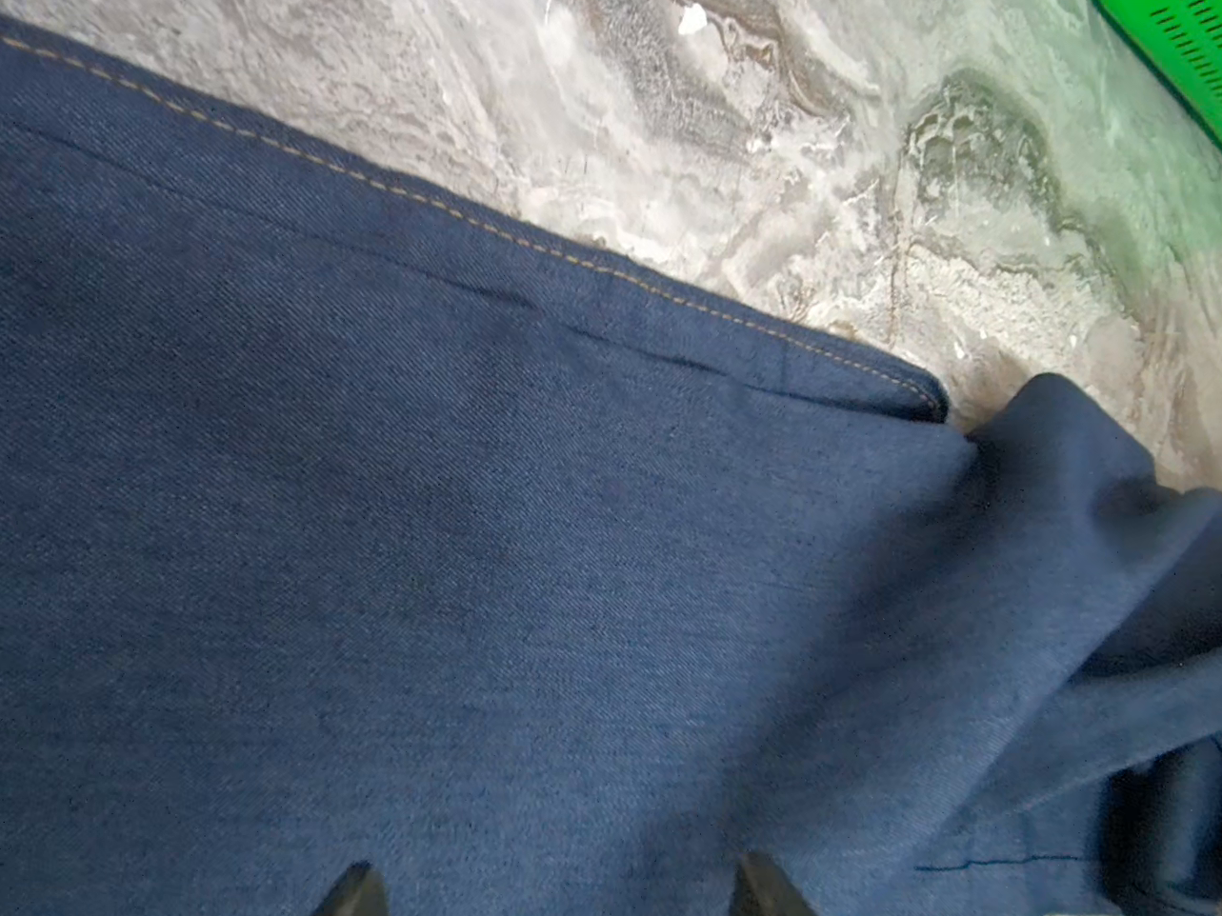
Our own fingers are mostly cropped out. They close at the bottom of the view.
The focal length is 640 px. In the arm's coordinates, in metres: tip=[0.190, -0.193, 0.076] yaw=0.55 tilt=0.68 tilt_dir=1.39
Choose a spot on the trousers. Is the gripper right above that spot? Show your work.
Trousers: at (353, 530)
Going straight down, the gripper lands at: (425, 775)
Offset right in the picture ≈ -0.017 m
Offset up in the picture ≈ 0.051 m
Picture right, in the arm's axes = (cos(yaw), sin(yaw)) = (cos(0.55), sin(0.55)) = (0.853, 0.523)
Picture up, in the arm's axes = (-sin(yaw), cos(yaw)) = (-0.523, 0.853)
Move = offset right * picture right + offset up * picture up = -0.017 * (0.853, 0.523) + 0.051 * (-0.523, 0.853) = (-0.041, 0.035) m
New position = tip + move = (0.190, -0.193) + (-0.041, 0.035) = (0.149, -0.158) m
Length of the move = sqrt((-0.041)^2 + 0.035^2) = 0.054 m
Lined up (within 0.02 m)? 0.054 >= 0.02, so no
